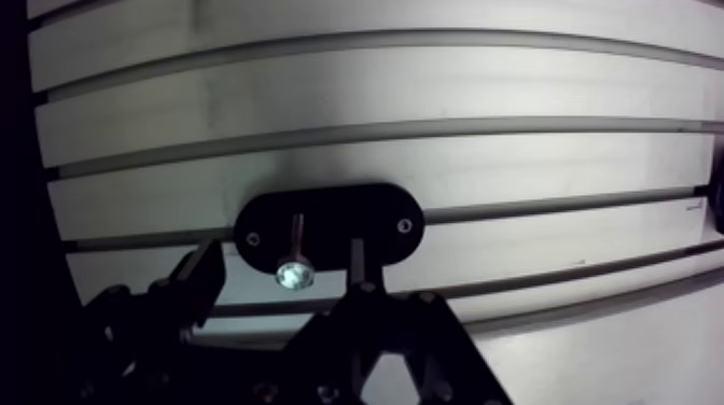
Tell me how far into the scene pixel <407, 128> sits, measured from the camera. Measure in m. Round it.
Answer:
0.22
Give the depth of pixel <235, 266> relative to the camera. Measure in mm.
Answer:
234
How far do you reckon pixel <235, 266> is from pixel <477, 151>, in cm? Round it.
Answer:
15
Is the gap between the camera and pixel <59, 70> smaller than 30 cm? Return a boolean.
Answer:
True
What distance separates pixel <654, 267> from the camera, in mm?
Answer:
255
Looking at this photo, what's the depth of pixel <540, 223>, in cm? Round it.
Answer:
24
